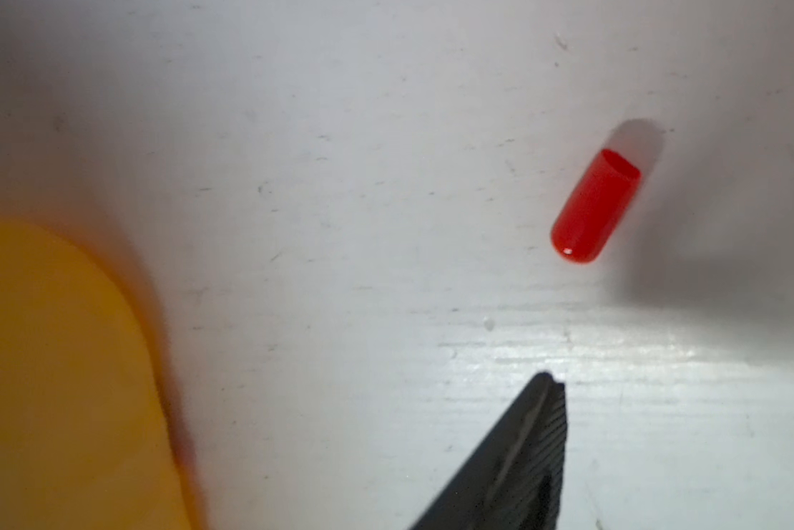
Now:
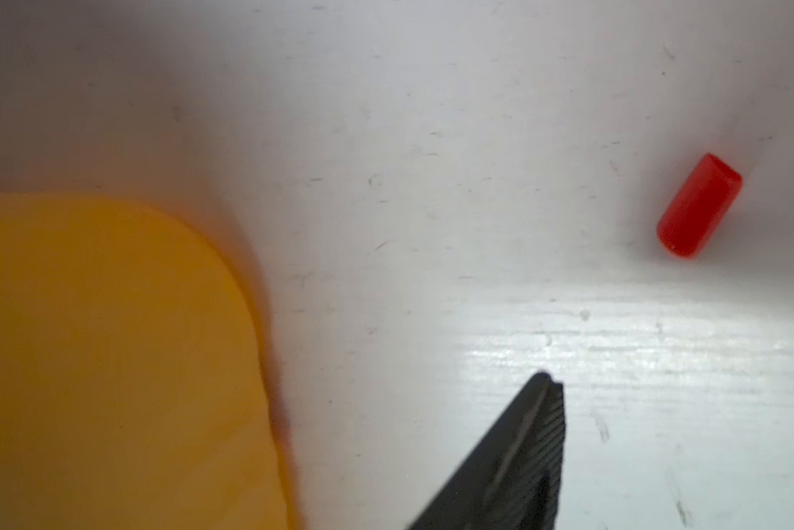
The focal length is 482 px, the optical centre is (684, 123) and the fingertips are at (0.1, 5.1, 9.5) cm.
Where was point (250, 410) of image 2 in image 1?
[145, 432]
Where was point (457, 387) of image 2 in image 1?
[363, 403]
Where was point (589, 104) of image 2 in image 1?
[480, 100]
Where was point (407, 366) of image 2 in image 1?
[310, 383]
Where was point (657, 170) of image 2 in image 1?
[555, 169]
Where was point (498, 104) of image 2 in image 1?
[385, 103]
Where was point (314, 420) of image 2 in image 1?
[219, 442]
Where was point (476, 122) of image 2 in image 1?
[364, 123]
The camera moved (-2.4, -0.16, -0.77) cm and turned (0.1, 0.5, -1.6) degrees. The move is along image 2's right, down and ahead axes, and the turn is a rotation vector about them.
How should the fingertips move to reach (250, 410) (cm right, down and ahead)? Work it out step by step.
Match in image 1: (145, 432)
Lens distortion: small
Corrected for the turn = (145, 432) rotated by (-0.1, -0.5, 1.6) degrees = (126, 421)
Shift in x = 126 - 250 = -124 px
Pixels from centre = 126 - 684 = -558 px
Depth = (focal length * move right - pixels from centre * move ahead) / shift = (482 * (-2.4) - (-558) * (-0.77)) / (-124) = (-1156.8 - 429.66) / (-124) = -1586.46 / (-124) = 12.8 cm
Right of the camera ≈ -11.6 cm
Down from the camera ≈ 7.1 cm
Offset = (right, down, depth) - fingertips = (-11.6, 7.1, 12.8) - (0.1, 5.1, 9.5) = (-11.7, 2.0, 3.3) cm
Between the fingers? no
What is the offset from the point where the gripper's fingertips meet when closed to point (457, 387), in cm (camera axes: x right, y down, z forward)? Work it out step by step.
Match in image 1: (363, 403)
Lens distortion: small
Corrected for the turn = (363, 403) rotated by (-0.1, -0.5, 1.6) degrees = (349, 397)
Shift in x = 349 - 457 = -108 px
Pixels from centre = 349 - 684 = -335 px
Depth = (focal length * move right - pixels from centre * move ahead) / shift = (482 * (-2.4) - (-335) * (-0.77)) / (-108) = (-1156.8 - 257.95) / (-108) = -1414.75 / (-108) = 13.1 cm
Right of the camera ≈ -6.2 cm
Down from the camera ≈ 6.7 cm
Offset = (right, down, depth) - fingertips = (-6.2, 6.7, 13.1) - (0.1, 5.1, 9.5) = (-6.3, 1.6, 3.6) cm
Between the fingers? no
